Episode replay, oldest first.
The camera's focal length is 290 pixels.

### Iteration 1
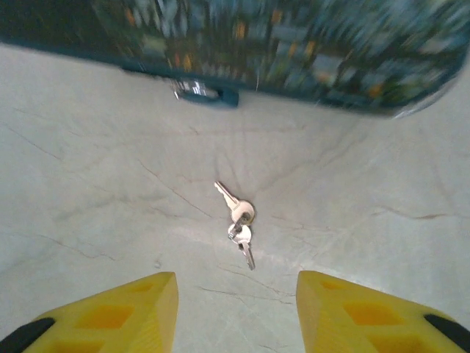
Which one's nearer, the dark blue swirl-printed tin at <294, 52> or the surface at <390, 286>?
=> dark blue swirl-printed tin at <294, 52>
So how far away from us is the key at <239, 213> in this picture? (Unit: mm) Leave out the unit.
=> 168
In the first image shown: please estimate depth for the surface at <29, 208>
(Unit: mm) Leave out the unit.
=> 229
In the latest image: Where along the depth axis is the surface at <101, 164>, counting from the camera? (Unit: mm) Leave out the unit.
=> 197

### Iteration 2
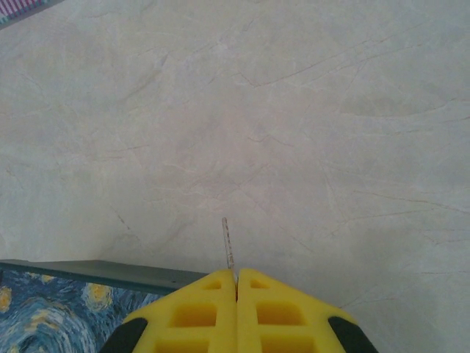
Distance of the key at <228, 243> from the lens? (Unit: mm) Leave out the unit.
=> 181

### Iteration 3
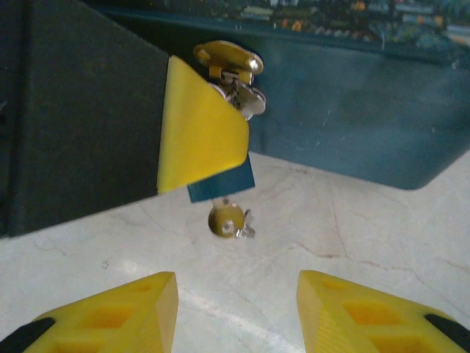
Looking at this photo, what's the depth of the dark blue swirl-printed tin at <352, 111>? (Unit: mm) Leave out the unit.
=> 99
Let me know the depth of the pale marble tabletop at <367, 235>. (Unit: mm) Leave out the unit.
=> 174
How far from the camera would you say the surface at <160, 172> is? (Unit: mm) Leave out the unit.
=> 74
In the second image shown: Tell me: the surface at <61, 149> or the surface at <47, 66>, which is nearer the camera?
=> surface at <61, 149>
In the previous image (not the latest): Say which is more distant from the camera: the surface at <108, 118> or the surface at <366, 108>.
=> surface at <108, 118>
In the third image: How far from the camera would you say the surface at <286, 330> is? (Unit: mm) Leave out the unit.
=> 182
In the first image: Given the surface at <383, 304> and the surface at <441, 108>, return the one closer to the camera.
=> surface at <383, 304>
